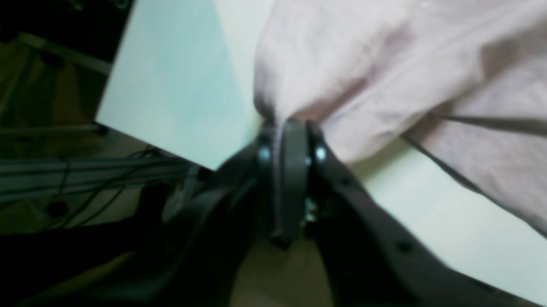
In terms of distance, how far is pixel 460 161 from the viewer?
0.20 m

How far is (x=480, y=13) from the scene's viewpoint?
0.19 m

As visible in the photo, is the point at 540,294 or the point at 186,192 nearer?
the point at 540,294

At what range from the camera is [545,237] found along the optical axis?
19.3 cm

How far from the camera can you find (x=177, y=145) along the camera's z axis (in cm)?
25.5

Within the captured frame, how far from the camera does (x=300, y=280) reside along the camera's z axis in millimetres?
979

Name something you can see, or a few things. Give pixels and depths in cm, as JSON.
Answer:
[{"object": "floor", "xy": [268, 283], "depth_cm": 100.4}]

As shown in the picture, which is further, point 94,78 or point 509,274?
point 94,78

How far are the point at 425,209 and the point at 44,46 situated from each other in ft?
3.48

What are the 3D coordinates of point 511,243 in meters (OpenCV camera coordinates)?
(0.174, 0.066, 0.198)

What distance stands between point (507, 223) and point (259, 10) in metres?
0.25

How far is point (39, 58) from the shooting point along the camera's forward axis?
49.16 inches

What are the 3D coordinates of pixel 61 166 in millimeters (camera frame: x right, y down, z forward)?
(-383, 24, 525)

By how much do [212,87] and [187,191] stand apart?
2.739 feet

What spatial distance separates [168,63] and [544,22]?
0.955 ft

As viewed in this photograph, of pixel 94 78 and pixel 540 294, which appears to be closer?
pixel 540 294

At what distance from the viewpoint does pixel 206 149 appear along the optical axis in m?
0.25

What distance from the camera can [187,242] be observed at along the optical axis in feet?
0.21
